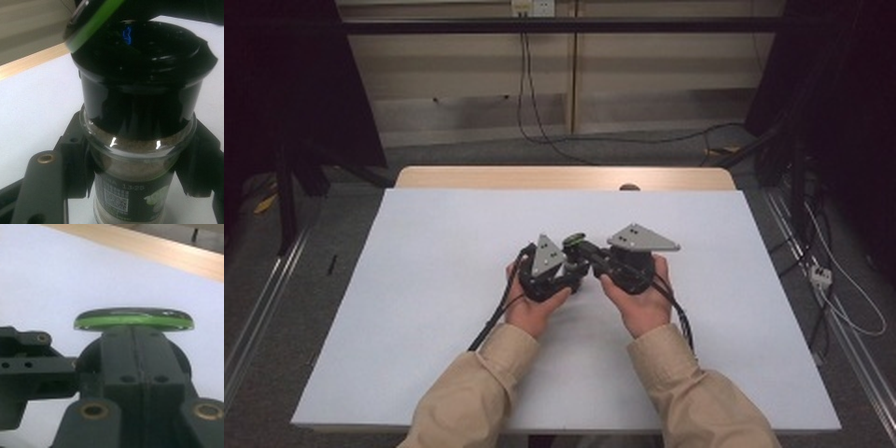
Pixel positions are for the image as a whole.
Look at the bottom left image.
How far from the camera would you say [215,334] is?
0.30 meters

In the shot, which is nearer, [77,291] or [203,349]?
[203,349]

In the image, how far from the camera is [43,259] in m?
0.42

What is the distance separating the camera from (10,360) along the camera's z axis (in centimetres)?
15.5

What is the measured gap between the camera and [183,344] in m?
0.30

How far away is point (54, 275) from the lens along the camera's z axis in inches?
15.35

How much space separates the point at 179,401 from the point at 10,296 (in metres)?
0.31

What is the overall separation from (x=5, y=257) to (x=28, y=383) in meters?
0.31

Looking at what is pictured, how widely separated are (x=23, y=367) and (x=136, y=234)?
1.331 ft

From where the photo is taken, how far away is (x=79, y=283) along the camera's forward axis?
0.38m

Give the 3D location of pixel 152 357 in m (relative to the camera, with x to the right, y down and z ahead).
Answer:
(0.010, 0.005, 0.089)

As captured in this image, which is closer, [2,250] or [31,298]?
[31,298]

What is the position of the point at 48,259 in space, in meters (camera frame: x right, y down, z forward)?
(-0.077, -0.092, 0.422)

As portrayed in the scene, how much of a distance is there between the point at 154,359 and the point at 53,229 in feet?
1.44

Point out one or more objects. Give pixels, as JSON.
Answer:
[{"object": "green-edged lid", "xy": [133, 317]}]

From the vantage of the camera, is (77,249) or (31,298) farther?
(77,249)

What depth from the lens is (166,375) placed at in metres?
0.08

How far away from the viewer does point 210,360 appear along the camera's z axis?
28.0 centimetres
